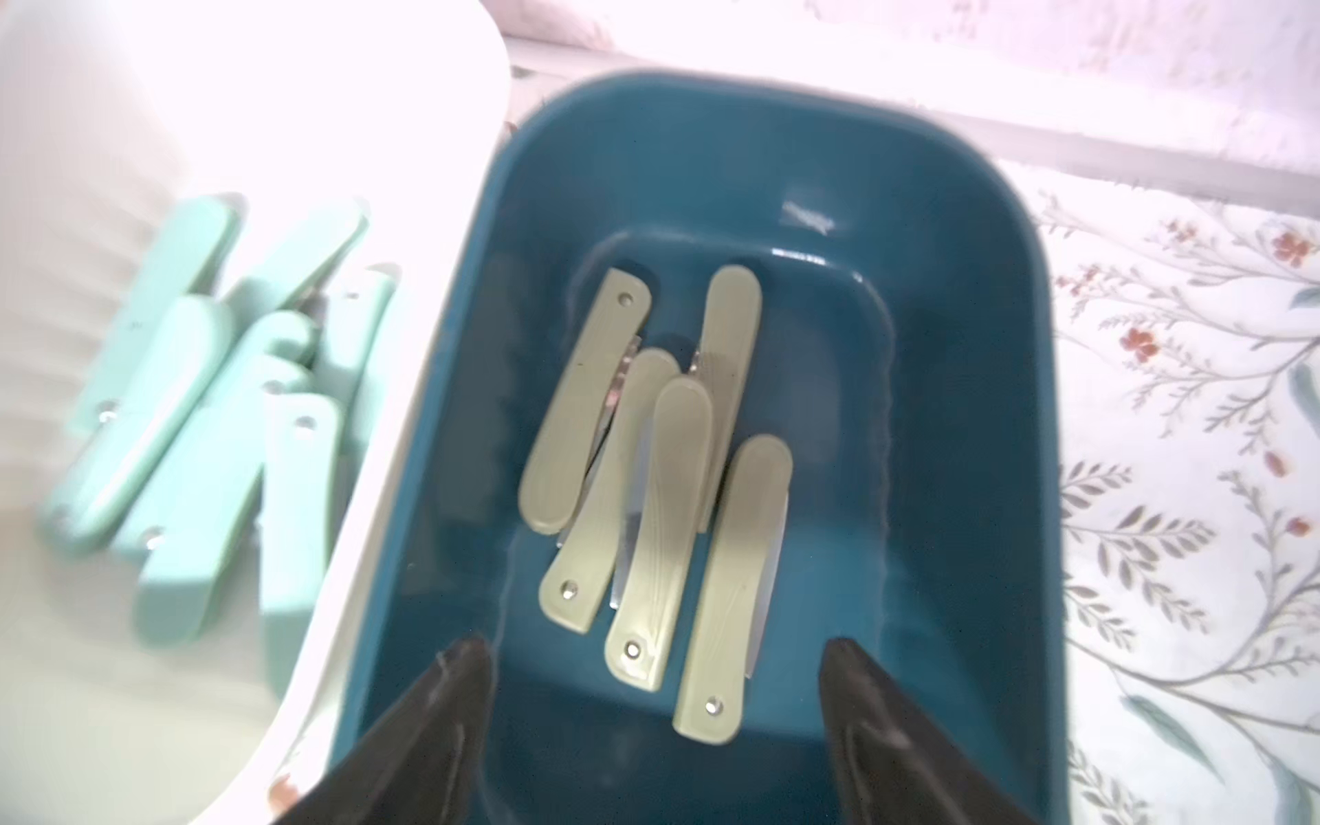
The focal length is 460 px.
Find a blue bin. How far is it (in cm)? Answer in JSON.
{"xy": [662, 176], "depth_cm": 17.6}
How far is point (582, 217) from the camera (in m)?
0.18
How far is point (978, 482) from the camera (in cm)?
14.0
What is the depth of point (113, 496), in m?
0.17
